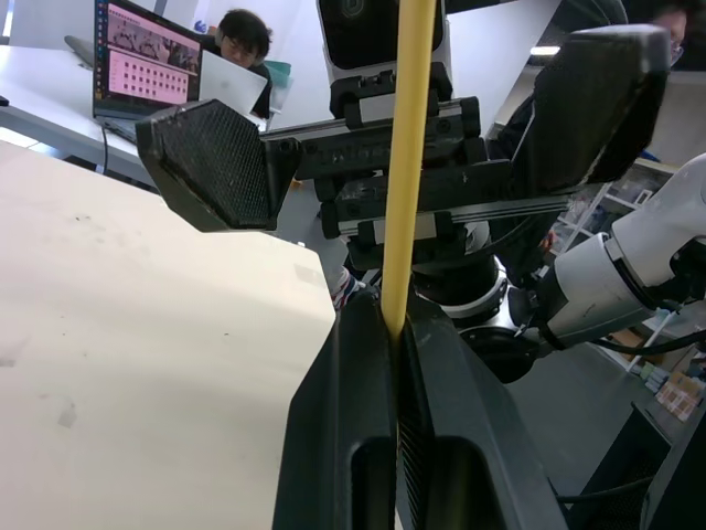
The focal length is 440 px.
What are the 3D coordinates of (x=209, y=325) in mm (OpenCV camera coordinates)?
(-119, 50, 370)

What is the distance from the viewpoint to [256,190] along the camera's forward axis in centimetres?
12.2

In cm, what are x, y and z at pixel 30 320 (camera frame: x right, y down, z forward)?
(-21.1, 3.6, 28.6)

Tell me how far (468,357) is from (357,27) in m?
0.118

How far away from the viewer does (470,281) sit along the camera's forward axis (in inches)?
11.61

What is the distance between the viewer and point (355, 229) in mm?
132

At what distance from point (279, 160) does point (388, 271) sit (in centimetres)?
7.2

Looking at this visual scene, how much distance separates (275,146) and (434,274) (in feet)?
0.601

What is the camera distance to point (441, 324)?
7.4 centimetres

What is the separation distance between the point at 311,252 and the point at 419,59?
0.603 meters

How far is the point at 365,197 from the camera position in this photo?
5.18 inches

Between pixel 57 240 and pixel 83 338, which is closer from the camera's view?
pixel 83 338

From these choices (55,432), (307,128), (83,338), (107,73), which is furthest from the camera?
(107,73)

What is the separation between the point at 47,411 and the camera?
235 millimetres

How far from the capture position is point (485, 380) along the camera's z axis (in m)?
0.065

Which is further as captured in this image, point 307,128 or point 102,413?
point 102,413

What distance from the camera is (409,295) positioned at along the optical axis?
0.084 meters

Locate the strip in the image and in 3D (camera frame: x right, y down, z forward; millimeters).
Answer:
(408,167), at (9, -15, 67)
